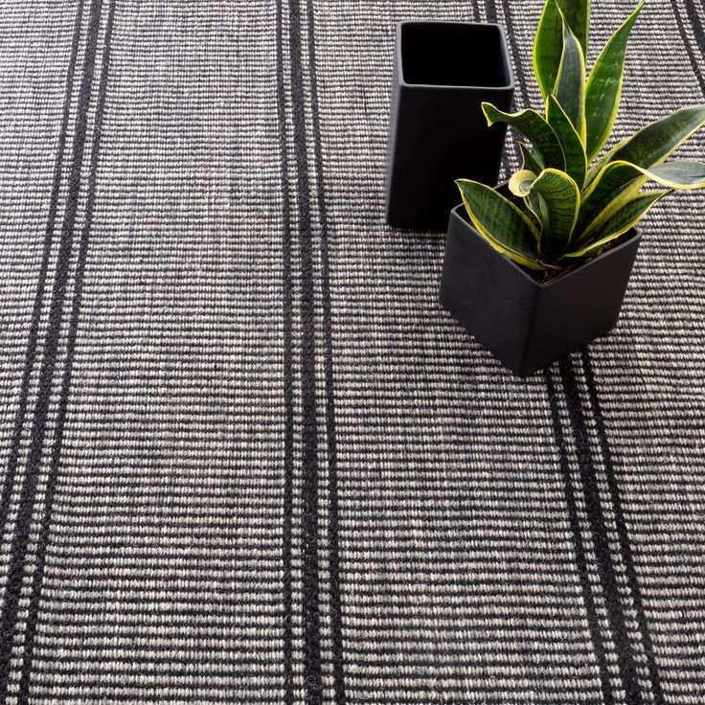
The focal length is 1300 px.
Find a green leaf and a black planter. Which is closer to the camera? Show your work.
Green leaf: at (572, 81), depth ≈ 106.7 cm
Black planter: at (443, 116), depth ≈ 117.6 cm
Comparison: 106.7 < 117.6
Closer: green leaf
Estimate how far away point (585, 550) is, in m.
1.09
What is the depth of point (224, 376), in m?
1.19
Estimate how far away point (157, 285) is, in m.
1.25
